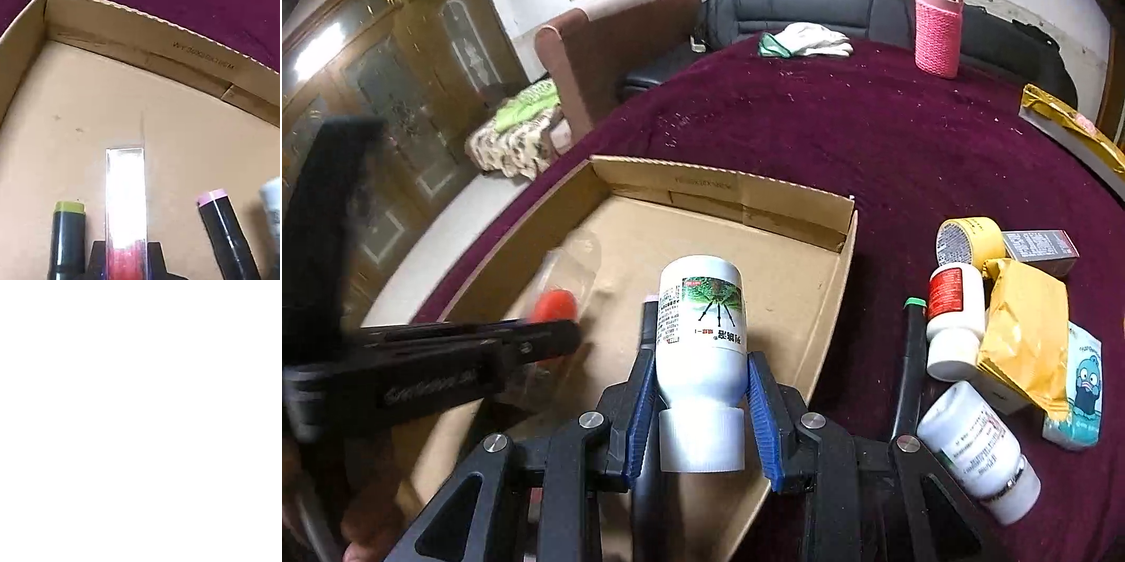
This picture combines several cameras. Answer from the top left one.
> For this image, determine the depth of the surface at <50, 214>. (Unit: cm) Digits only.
13.1
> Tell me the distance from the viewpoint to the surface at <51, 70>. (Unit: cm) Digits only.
17.1
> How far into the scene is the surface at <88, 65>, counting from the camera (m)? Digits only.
0.183
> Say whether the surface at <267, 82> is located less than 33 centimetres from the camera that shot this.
Yes
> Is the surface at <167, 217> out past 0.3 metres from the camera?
No
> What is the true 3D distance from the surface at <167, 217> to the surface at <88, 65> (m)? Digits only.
0.101
